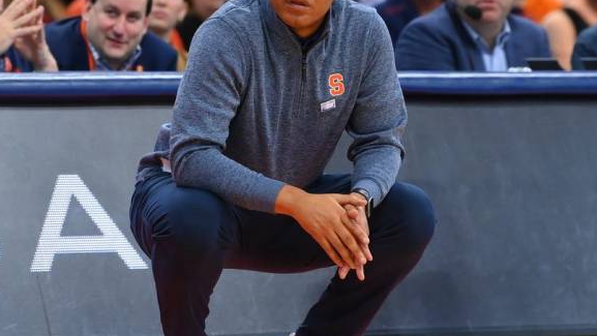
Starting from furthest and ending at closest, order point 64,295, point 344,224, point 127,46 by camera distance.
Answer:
1. point 127,46
2. point 64,295
3. point 344,224

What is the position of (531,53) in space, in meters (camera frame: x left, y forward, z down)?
(-1.02, 12.45, -0.50)

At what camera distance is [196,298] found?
6936mm

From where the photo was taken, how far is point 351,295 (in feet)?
24.0

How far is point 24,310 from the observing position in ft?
27.0

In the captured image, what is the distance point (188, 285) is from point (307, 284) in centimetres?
179

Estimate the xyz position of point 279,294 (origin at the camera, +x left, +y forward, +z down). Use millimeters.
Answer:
(56, 8608, 381)

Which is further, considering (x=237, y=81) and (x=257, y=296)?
(x=257, y=296)

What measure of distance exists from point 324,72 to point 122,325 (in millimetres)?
1400

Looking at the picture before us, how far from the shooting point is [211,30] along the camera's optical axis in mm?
7141

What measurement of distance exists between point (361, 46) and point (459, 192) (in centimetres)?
175

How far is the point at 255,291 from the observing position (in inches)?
339

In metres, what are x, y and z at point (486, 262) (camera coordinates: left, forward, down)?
(-0.59, 8.88, 0.29)

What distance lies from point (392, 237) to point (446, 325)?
1.48m

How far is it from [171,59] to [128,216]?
3530 millimetres

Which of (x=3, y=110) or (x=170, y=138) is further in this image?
(x=3, y=110)

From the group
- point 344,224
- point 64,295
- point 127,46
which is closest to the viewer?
point 344,224

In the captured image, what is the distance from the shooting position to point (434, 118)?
917 cm

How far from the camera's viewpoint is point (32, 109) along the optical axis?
28.7 ft

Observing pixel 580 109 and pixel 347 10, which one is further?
pixel 580 109

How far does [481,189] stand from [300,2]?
2.08m

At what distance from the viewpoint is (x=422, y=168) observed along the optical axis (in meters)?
9.07

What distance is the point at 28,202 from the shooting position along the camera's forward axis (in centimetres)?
853
